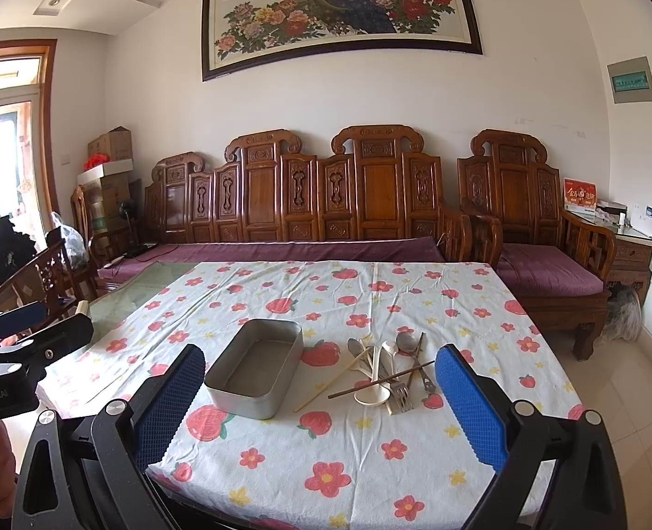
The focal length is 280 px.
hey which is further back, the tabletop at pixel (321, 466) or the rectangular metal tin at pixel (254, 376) The rectangular metal tin.
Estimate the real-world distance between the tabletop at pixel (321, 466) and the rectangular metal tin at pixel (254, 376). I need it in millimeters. 222 millimeters.
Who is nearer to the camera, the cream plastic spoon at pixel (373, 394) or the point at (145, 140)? The cream plastic spoon at pixel (373, 394).
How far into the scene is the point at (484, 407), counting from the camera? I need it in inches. 2.9 inches.
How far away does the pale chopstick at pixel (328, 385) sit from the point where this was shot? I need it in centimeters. 44.8 centimeters.
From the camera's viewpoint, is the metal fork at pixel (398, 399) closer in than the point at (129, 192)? Yep.
